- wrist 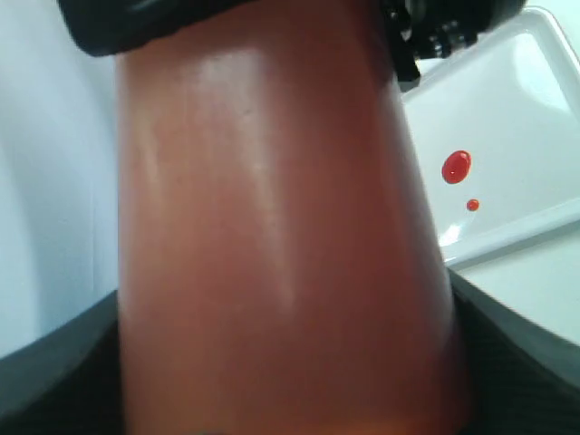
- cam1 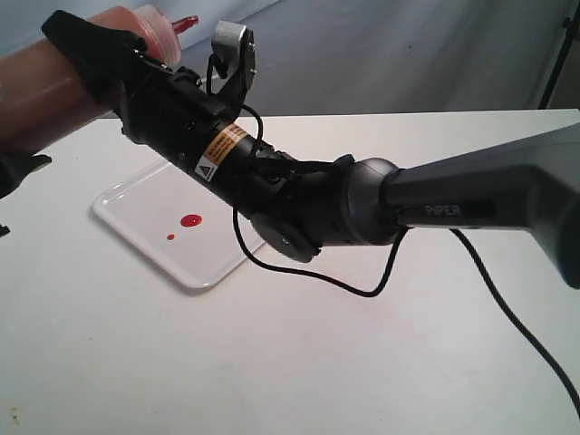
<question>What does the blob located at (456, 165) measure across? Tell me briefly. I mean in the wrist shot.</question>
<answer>Approximately 3.2 cm.</answer>
